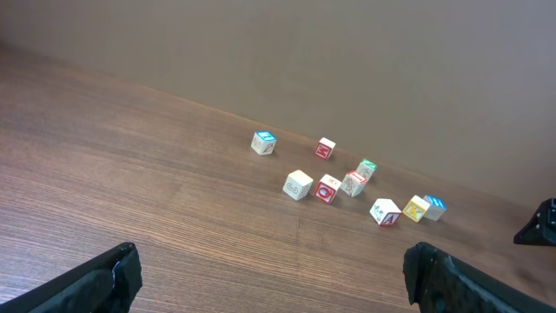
### How far in front of the tool tip does the shell-and-W cube @ <263, 143> sit along the gripper's axis, ignoring sideways offset? No need to be exact.
383 mm.

### Tell me which way, left or right, the TCP should go for the shell-and-W cube @ <263, 143>.
Left.

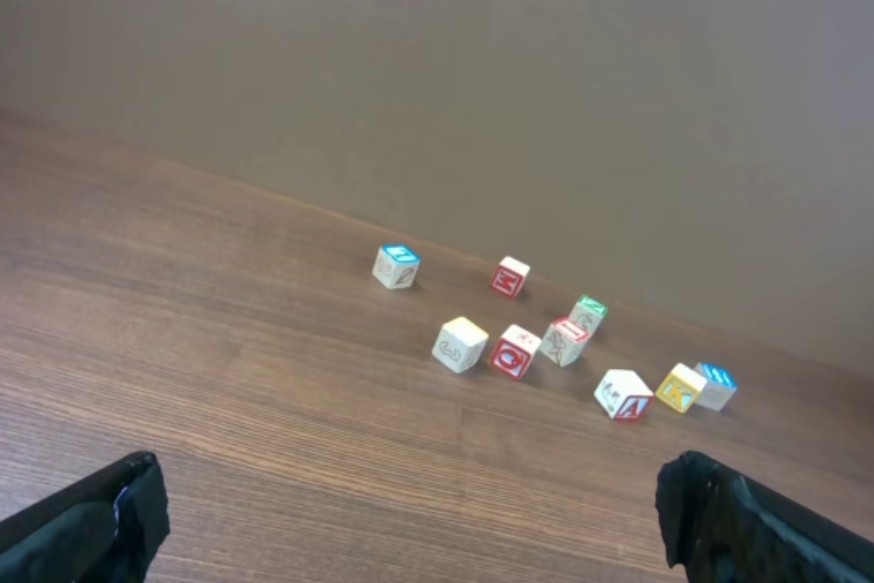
### How far in front of the tool tip does the shell-and-W cube @ <395, 268> sit along the gripper's axis, ignoring sideways offset? No need to be exact.
385 mm.

### Tell me which way, left or right, the TCP should go for the shell-and-W cube @ <395, 268>.
Left.

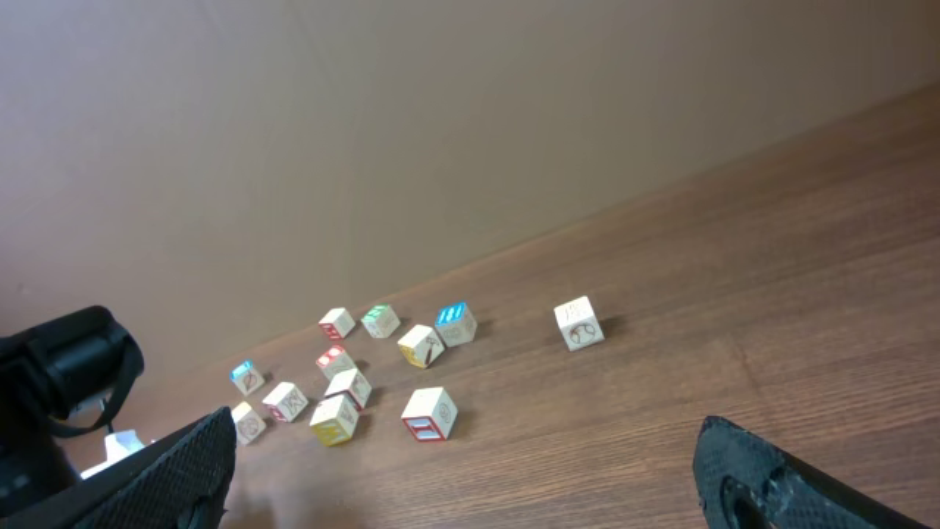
### How far in front of the tool tip does the cream cube @ <429, 418> sit along the gripper's axis, ignoring sideways offset? No need to be exact.
211 mm.

### Tell me which way, left or right, the TCP should go for the shell-and-W cube @ <422, 347>.
Left.

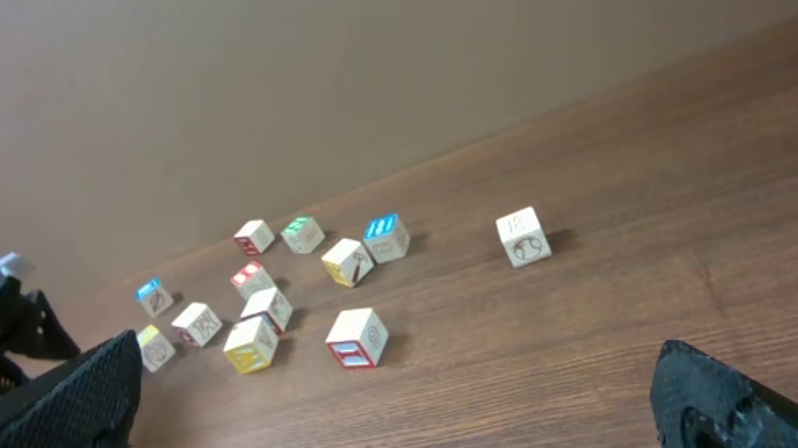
### How far in front of the tool tip does the cream cube @ <357, 340> sit along the gripper's axis, ignoring sideways offset? No need to be exact.
211 mm.

### Tell me which way, left or right, the TCP should go for the blue-faced cube @ <386, 236>.
Left.

